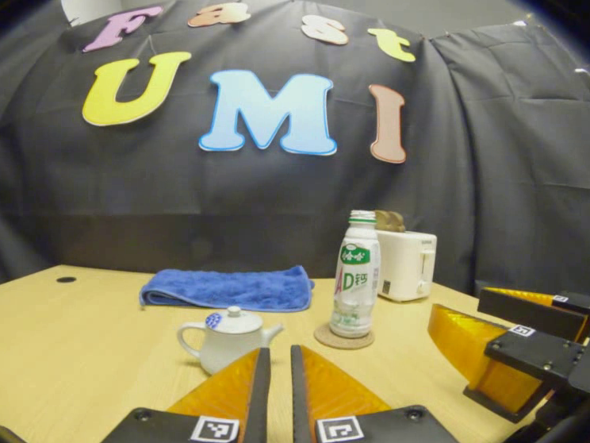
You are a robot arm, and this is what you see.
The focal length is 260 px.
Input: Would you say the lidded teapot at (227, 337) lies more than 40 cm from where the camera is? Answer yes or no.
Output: no
